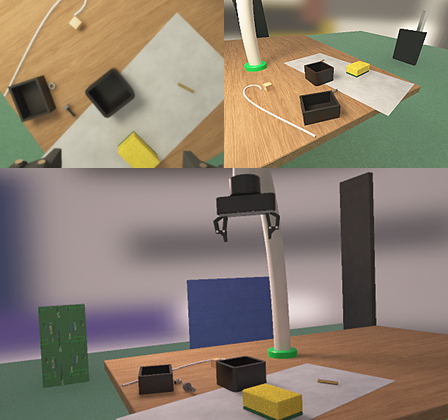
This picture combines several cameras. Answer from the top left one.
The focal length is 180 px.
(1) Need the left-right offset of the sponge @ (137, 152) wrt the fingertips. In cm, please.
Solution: 3.8 centimetres to the right
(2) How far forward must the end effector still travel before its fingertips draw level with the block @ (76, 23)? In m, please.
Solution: 0.309 metres
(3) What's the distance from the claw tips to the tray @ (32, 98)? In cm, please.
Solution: 40.5 centimetres
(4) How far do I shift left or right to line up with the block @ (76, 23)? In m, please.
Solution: 0.113 metres to the left
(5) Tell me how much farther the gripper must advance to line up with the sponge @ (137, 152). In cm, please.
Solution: 29.4 centimetres
